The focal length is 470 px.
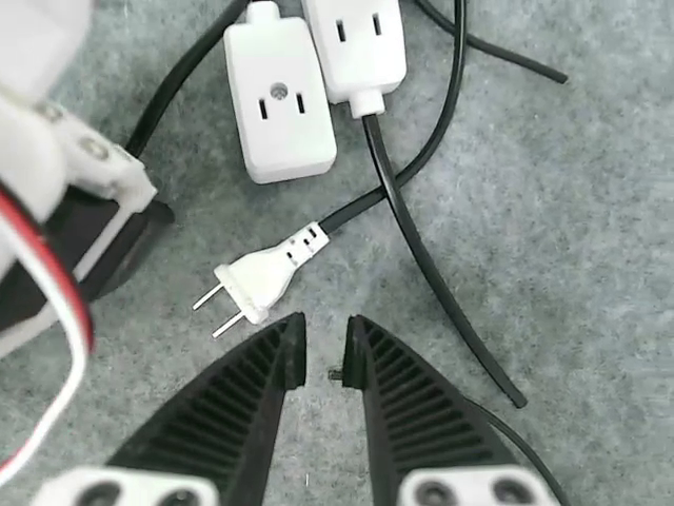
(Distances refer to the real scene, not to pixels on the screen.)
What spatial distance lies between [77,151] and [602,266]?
0.619ft

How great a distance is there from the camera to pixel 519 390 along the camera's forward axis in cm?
19.3

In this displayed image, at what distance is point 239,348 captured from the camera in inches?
4.33

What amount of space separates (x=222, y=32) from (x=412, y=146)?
3.11 inches

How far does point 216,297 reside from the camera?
174 mm

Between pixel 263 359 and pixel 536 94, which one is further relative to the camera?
pixel 536 94

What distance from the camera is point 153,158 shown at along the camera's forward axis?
16.8 centimetres

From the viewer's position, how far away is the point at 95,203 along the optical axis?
0.108 metres

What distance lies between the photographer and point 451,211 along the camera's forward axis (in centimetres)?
18.4

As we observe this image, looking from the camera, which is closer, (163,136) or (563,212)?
(163,136)

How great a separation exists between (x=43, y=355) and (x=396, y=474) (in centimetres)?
14.5

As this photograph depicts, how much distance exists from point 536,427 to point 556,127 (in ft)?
0.398

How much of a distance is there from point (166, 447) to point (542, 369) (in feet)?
0.517

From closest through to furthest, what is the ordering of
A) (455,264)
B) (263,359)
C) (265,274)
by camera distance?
1. (263,359)
2. (265,274)
3. (455,264)

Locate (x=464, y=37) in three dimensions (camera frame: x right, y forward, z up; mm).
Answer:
(44, 179, 81)

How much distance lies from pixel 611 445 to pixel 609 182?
0.359 feet

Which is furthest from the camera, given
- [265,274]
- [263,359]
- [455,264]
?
[455,264]

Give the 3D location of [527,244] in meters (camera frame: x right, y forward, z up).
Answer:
(0.071, 0.189, 0.004)

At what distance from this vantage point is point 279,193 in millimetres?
174

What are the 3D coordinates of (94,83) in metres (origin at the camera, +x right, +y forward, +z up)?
(-0.087, 0.164, 0.058)

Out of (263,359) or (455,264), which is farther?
(455,264)

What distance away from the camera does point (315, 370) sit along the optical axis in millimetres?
181

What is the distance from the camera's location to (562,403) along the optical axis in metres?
0.196
